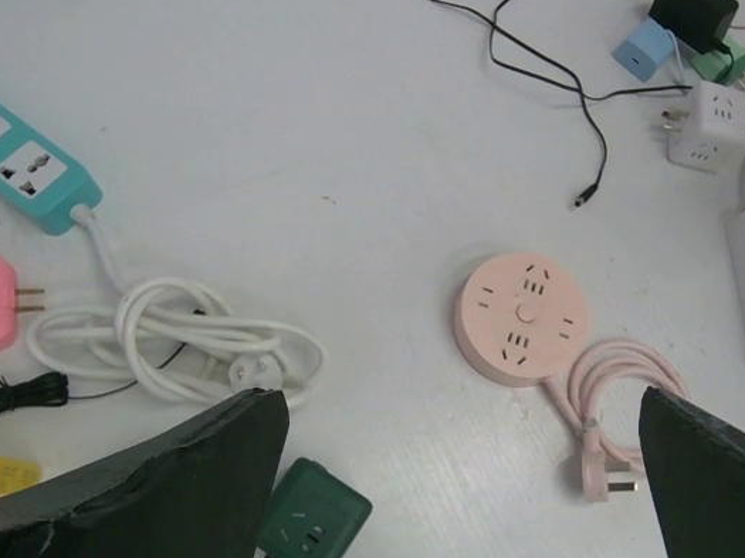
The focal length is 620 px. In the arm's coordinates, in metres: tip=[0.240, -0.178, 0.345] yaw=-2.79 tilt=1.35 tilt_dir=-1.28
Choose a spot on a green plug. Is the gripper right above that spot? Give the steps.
Green plug: at (321, 510)
Spot straight below the gripper: (356, 538)
Error right in the picture: about -0.023 m
Error up in the picture: about 0.014 m
Picture right, in the arm's axes = (cos(yaw), sin(yaw)) = (cos(-2.79), sin(-2.79)) = (-0.939, -0.344)
Picture up, in the arm's axes = (-sin(yaw), cos(yaw)) = (0.344, -0.939)
Move = error right * picture right + error up * picture up = -0.023 * (-0.939, -0.344) + 0.014 * (0.344, -0.939) = (0.026, -0.005) m
Target = tip + move = (0.240, -0.178) + (0.026, -0.005) = (0.266, -0.183) m
Distance to move = sqrt(0.026^2 + (-0.005)^2) = 0.026 m
Lined up (within 0.02 m)? 0.026 >= 0.02, so no
